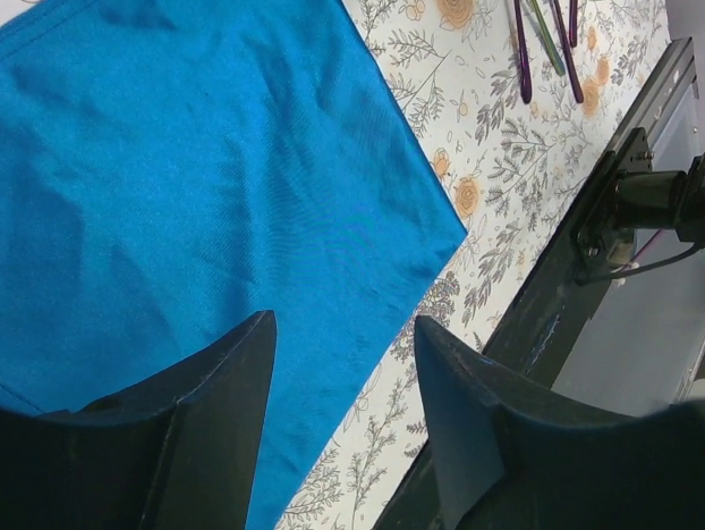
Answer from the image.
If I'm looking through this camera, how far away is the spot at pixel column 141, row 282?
Roughly 19.6 cm.
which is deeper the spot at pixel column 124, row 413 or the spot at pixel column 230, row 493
Probably the spot at pixel column 230, row 493.
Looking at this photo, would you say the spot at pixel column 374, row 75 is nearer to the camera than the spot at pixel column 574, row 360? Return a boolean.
true
